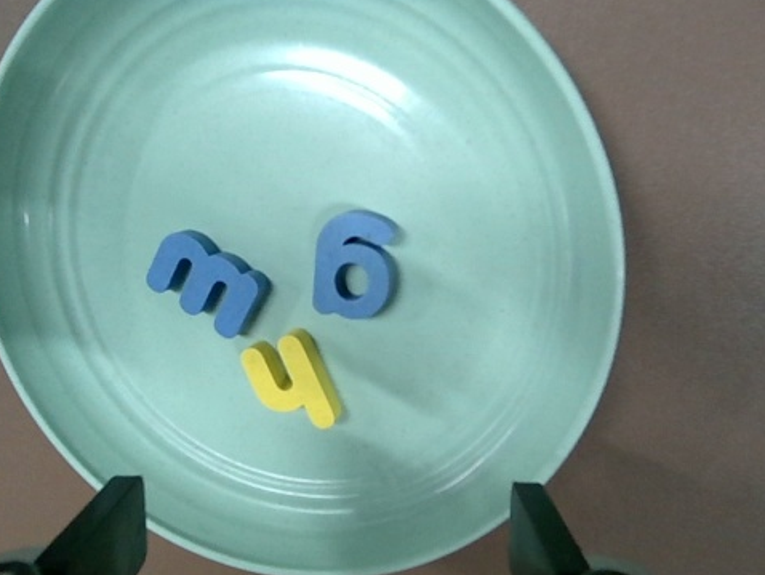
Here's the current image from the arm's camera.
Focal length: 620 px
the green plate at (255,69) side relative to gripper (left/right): Left
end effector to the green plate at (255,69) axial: 35 millimeters
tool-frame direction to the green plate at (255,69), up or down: Up
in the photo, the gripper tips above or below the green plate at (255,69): Below
